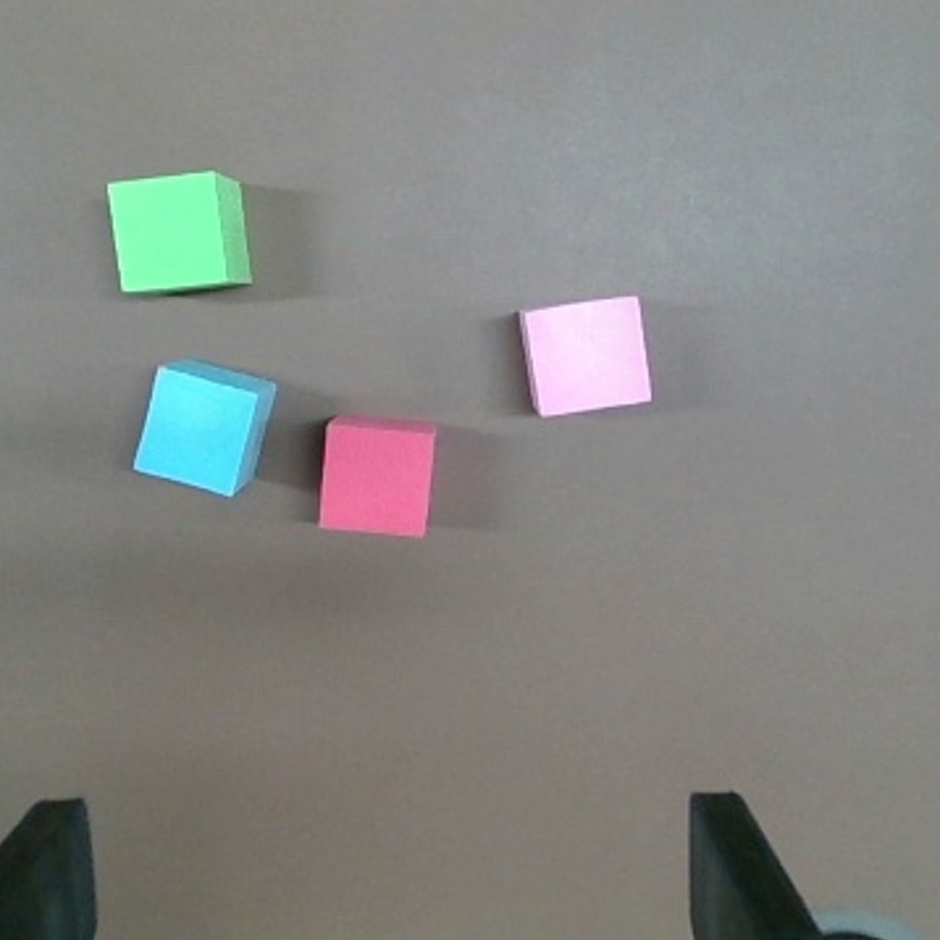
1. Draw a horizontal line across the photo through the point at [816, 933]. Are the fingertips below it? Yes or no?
no
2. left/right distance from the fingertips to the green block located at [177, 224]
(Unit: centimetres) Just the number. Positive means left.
13.9
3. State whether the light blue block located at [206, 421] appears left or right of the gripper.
left
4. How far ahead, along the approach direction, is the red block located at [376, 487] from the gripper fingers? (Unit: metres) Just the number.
0.409
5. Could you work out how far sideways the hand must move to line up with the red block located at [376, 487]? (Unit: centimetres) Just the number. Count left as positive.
3.2
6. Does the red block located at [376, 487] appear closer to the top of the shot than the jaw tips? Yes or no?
yes
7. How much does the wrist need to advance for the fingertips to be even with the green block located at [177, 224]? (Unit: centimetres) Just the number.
40.6
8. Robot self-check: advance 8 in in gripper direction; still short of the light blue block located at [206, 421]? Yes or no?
yes
